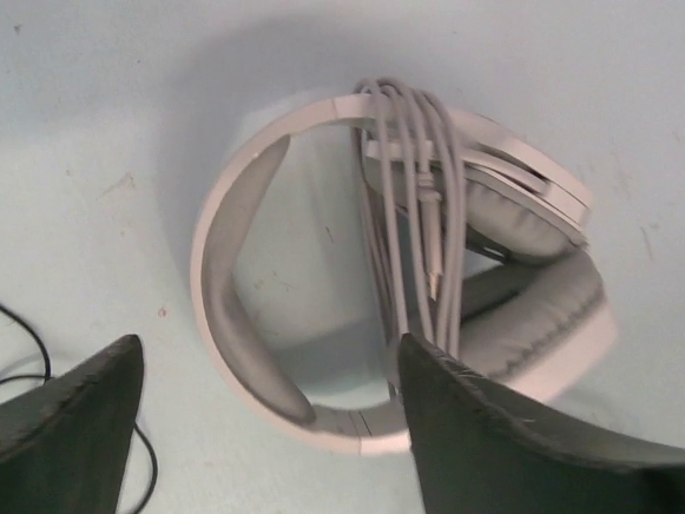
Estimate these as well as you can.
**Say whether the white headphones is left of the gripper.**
No

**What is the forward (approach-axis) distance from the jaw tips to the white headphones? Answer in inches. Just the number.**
1.8

